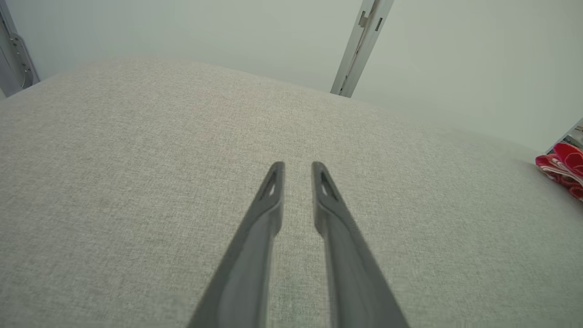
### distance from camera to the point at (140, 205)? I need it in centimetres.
17.0 centimetres

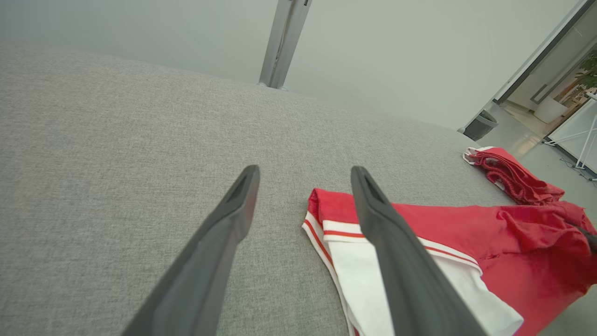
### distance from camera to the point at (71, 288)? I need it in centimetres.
12.2 centimetres

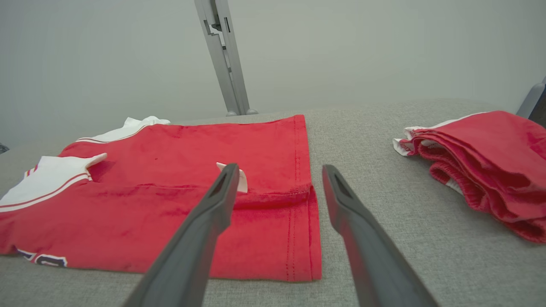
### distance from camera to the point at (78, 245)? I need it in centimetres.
19.8 centimetres

